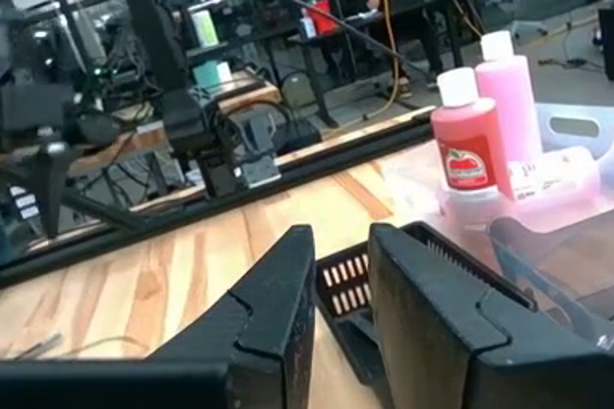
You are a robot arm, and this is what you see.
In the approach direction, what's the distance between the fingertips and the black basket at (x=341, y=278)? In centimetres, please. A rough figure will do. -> 27
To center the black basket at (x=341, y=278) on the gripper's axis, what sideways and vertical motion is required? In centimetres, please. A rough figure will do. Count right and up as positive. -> 2, -18
